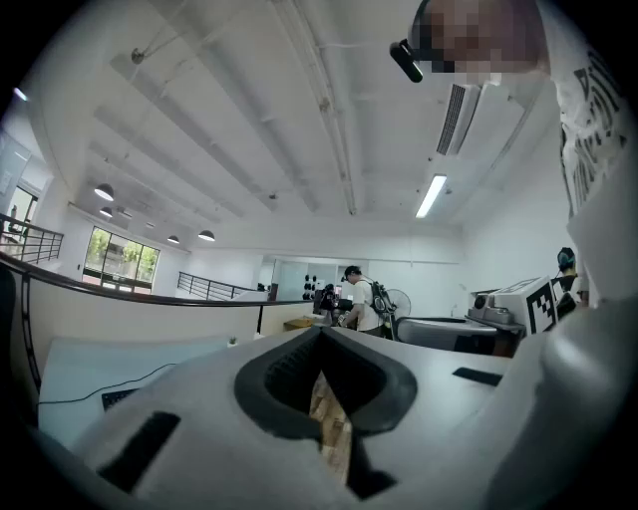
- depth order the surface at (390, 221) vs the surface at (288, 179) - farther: surface at (390, 221)
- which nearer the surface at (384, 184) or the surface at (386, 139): surface at (386, 139)
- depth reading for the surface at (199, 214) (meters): 4.84
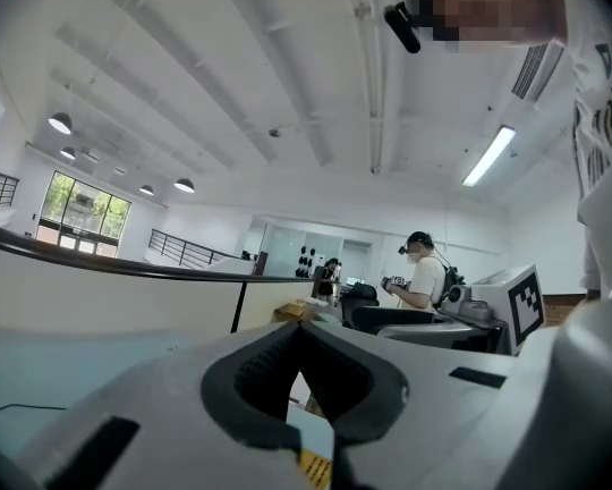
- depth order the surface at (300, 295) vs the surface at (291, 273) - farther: surface at (291, 273)
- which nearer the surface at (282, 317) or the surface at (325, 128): surface at (282, 317)
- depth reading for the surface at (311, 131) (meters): 2.76
